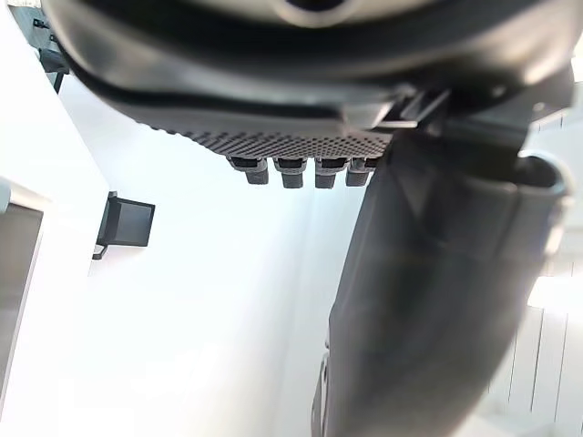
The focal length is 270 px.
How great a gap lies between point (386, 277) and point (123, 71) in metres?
0.06

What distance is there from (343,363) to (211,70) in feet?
0.23

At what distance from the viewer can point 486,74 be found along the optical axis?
4.3 centimetres

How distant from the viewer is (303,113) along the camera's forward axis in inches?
2.06

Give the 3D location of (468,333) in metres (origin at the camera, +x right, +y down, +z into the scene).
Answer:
(0.034, 0.021, 0.056)

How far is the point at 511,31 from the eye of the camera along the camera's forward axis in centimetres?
3.8

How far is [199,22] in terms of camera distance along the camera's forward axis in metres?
0.04

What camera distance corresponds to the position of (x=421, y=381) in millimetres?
58

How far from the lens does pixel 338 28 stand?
0.131 feet

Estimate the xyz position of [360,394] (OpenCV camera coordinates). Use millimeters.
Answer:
(13, 39, 65)

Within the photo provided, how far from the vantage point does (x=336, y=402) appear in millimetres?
75

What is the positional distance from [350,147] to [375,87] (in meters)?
0.02

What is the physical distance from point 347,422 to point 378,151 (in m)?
0.07

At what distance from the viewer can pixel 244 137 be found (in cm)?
6.7

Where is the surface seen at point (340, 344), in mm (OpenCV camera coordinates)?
(9, 30, 72)

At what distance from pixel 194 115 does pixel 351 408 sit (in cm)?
7.7

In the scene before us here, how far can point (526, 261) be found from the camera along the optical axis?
0.168ft

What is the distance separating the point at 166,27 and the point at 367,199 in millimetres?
52
